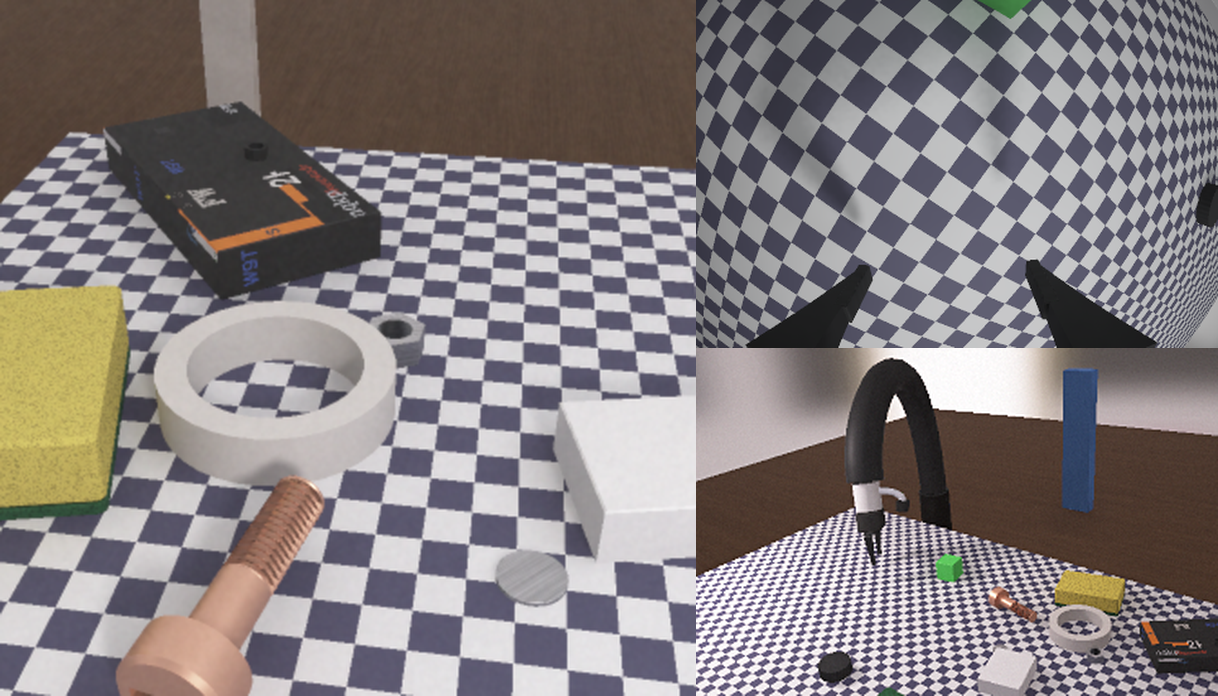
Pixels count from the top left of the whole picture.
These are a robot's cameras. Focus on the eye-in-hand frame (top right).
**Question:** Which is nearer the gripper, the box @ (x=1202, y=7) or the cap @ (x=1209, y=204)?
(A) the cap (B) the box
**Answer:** (A) the cap

